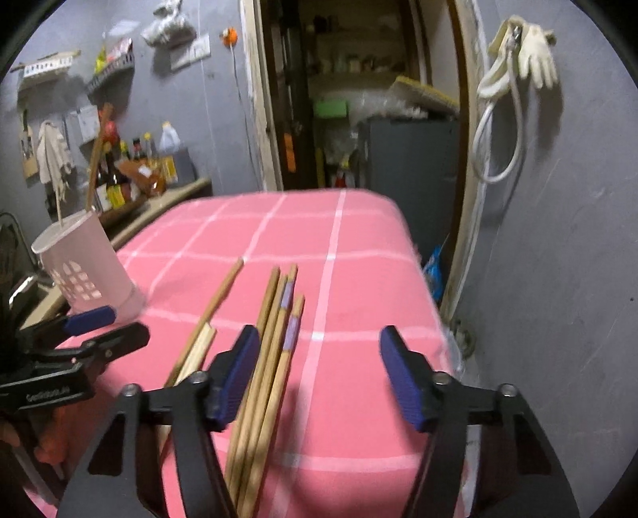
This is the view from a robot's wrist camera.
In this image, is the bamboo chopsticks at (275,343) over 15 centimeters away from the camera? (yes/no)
Yes

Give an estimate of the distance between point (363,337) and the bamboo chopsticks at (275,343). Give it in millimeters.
70 millimeters

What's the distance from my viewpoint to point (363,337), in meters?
0.188 meters

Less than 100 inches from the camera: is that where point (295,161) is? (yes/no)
Yes

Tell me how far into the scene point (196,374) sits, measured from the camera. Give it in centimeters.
7.2 centimeters

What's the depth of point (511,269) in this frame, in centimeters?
63.1 centimeters

